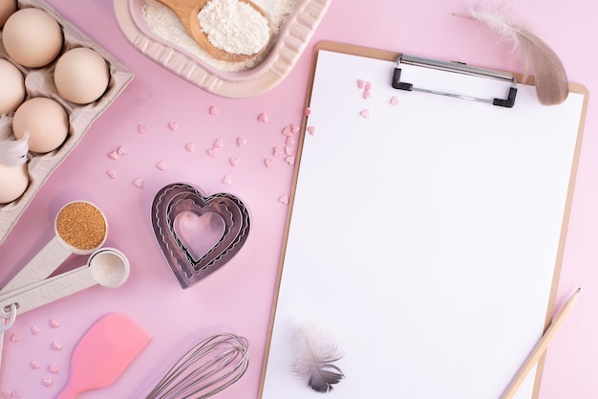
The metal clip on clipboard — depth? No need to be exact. 734 millimeters
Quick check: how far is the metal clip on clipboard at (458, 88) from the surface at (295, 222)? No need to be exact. 168 millimeters
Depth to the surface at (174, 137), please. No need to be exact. 746 millimeters
